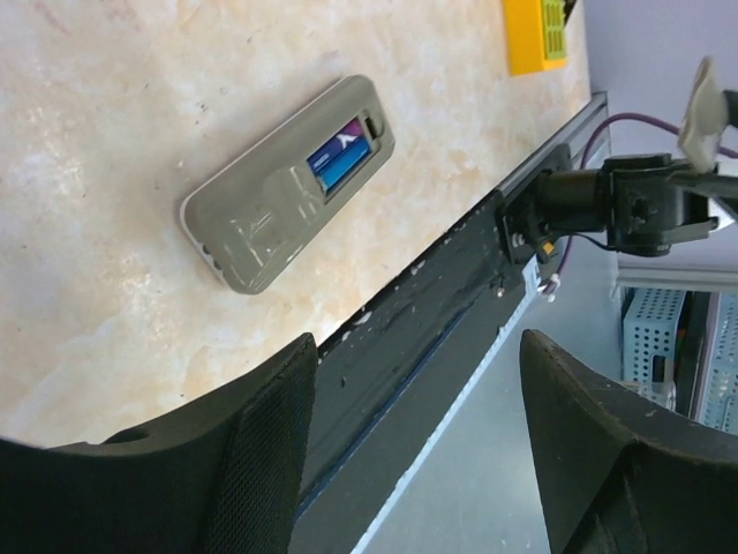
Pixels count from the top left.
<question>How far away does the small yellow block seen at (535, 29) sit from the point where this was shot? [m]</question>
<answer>0.416 m or so.</answer>
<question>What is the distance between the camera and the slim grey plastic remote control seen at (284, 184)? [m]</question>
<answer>It's roughly 0.222 m from the lens.</answer>
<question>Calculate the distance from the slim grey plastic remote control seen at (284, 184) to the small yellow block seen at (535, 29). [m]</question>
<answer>approx 0.316 m</answer>
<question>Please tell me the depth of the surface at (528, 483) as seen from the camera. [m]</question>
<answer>The surface at (528, 483) sits about 0.517 m away.</answer>
